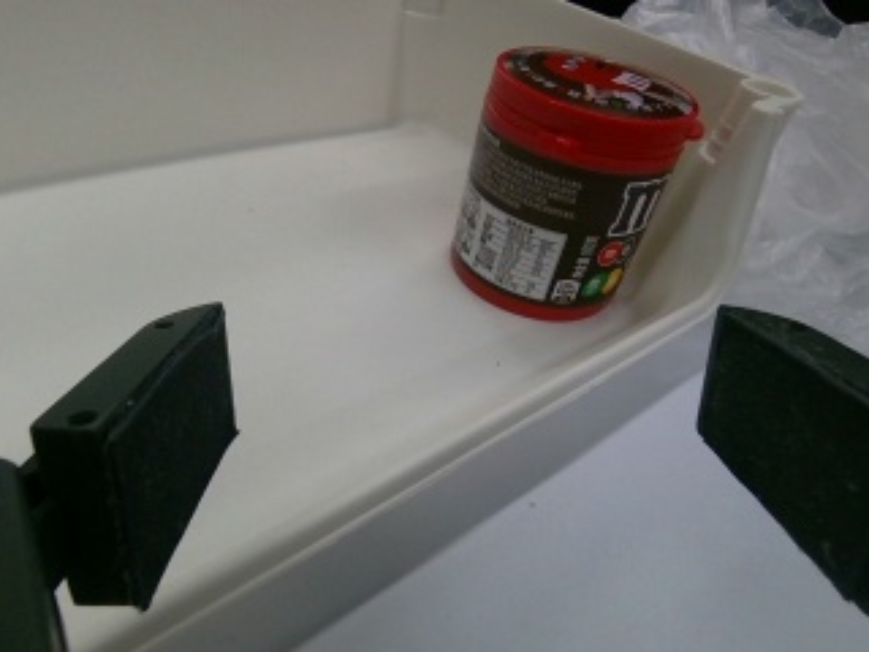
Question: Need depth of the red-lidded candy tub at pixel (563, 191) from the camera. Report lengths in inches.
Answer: Roughly 7.0 in.

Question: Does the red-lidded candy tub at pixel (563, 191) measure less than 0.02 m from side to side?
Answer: Nope.

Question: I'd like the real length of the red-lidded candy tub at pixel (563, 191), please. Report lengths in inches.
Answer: Roughly 3.4 in.

